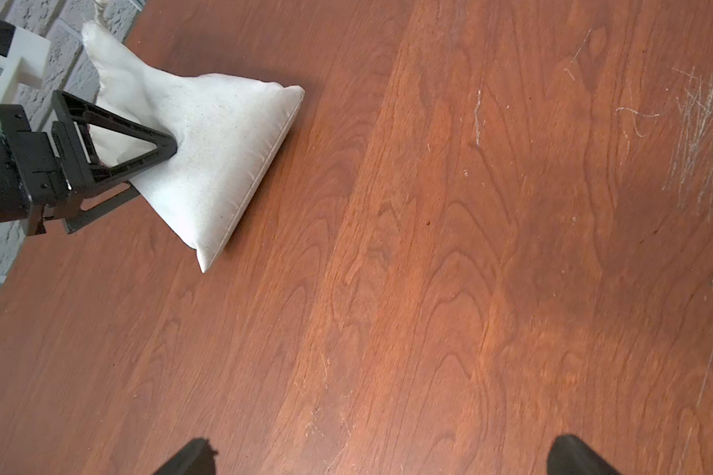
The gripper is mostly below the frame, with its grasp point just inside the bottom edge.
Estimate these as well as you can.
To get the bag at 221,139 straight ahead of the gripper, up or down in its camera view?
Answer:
Up
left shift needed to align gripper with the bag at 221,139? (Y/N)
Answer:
Y
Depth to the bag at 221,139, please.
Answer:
Roughly 32.2 cm
